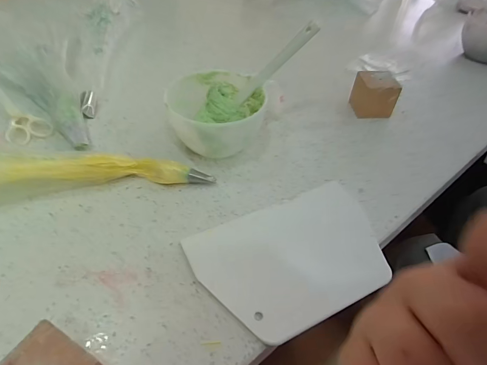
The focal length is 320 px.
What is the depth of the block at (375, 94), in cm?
48.8
